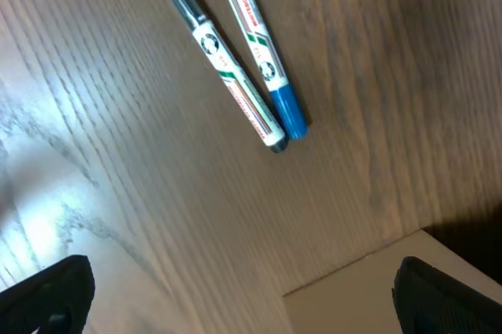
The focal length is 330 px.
In the direction the gripper is pointing, how far off is the box @ [340, 309]? Use a full sentence.
=> In the pointing direction, the distance still to close between the jaws and the box @ [340, 309] is 9.8 centimetres.
Test item: indicate whether the box @ [340, 309] is located left or right of the gripper. Use a full sentence.
=> Measured against the claw, the box @ [340, 309] lies right.
Looking at this wrist-camera photo, should the end effector go up or down to be pointed right at the box @ [340, 309]? Use a full sentence.
=> Judging by the wrist camera, the tool tip reaches alignment with the box @ [340, 309] by moving down.
